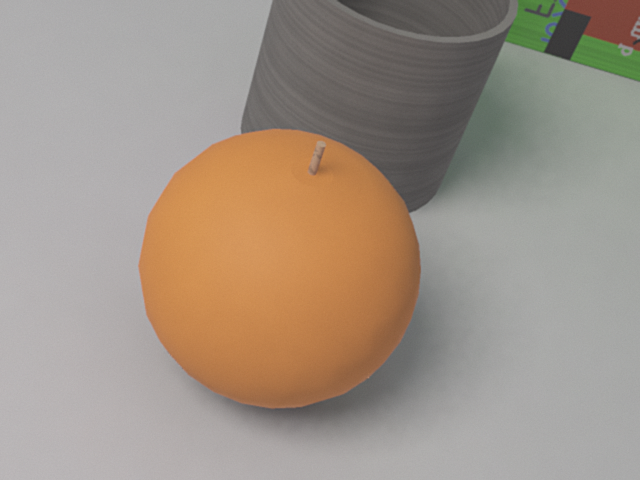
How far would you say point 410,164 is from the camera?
0.385 meters

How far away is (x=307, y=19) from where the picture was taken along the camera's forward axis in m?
0.356

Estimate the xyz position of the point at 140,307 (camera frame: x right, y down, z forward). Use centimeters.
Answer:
(-5.7, 2.2, 34.2)

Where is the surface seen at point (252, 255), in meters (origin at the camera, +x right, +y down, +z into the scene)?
(-0.017, 0.004, 0.277)

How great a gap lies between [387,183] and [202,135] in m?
0.124

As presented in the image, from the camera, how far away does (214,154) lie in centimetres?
29.9

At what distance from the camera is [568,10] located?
0.501 metres

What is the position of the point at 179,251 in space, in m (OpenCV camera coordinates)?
(-0.037, 0.003, 0.285)

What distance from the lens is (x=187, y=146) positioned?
1.323 feet

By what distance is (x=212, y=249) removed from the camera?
11.01 inches

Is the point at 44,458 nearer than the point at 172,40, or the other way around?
the point at 44,458

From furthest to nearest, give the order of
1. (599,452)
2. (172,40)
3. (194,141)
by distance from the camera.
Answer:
(172,40) → (194,141) → (599,452)

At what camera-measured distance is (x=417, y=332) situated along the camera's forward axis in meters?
0.365

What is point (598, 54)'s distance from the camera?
20.25 inches

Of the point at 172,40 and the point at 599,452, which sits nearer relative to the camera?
the point at 599,452

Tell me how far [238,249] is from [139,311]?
7.6 cm

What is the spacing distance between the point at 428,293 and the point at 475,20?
0.350 ft

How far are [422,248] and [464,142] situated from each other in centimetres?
7.3

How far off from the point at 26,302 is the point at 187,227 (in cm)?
7.6

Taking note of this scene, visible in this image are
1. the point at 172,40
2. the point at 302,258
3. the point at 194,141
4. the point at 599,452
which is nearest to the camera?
the point at 302,258

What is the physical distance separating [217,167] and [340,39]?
0.268 ft

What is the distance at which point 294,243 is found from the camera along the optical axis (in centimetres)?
27.8
